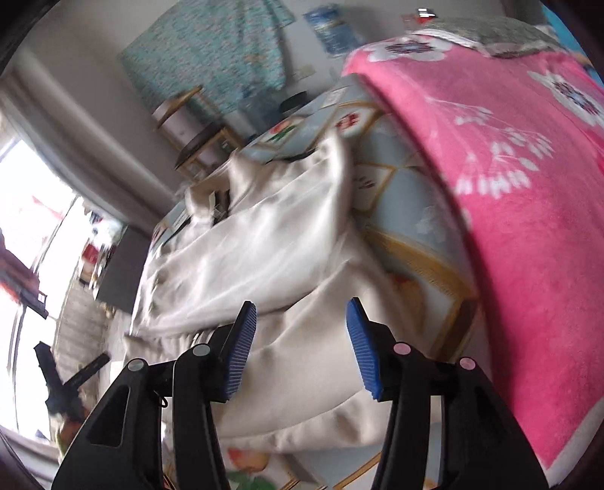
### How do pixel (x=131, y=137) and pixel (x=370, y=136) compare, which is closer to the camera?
The closer one is pixel (x=370, y=136).

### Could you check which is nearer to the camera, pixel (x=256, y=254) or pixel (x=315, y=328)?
Pixel (x=315, y=328) is in front.

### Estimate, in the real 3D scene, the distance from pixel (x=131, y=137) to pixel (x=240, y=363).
roughly 1.939 metres

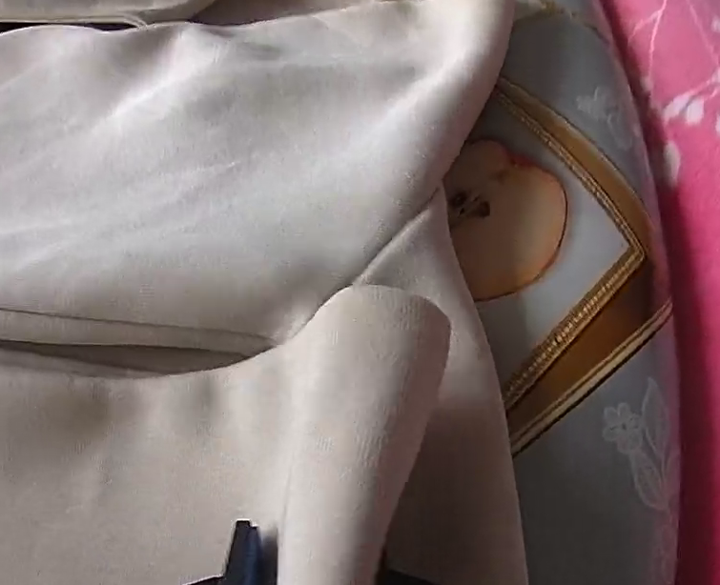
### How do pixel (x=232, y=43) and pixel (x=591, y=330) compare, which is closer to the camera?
The closer one is pixel (x=591, y=330).

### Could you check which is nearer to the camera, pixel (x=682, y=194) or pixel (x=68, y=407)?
Pixel (x=68, y=407) is in front.

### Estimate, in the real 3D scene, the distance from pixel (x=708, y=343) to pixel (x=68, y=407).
roughly 0.212 metres

